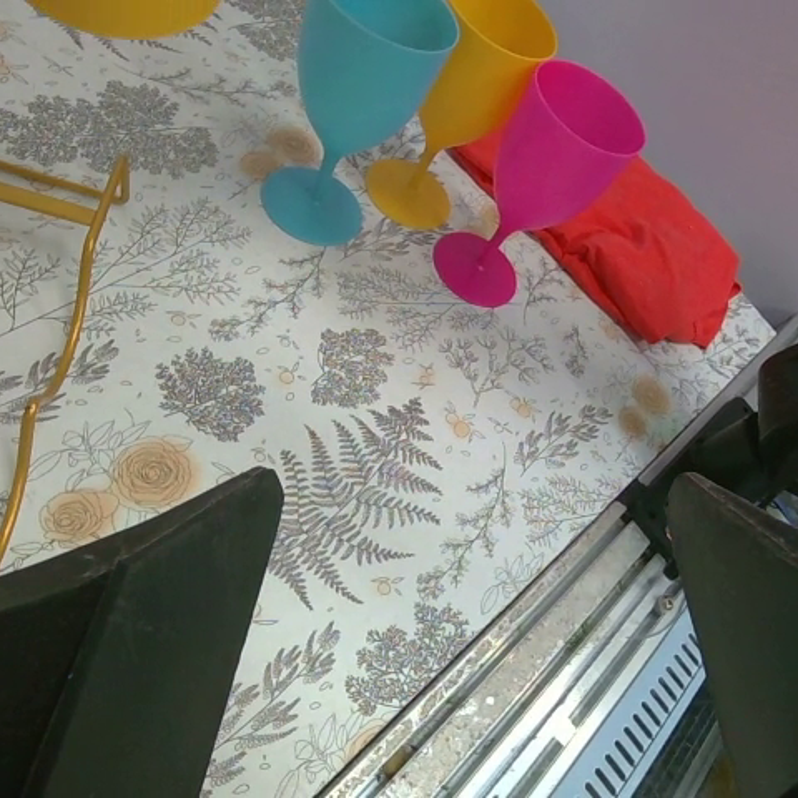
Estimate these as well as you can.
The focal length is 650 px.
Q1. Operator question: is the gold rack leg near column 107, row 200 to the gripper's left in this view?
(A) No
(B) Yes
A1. (B) Yes

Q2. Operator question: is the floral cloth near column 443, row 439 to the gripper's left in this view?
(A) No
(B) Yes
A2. (B) Yes

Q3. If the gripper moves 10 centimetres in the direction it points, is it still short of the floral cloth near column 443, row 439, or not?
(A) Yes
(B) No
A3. (A) Yes

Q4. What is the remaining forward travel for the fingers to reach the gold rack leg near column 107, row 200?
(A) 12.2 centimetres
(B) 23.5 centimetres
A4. (B) 23.5 centimetres

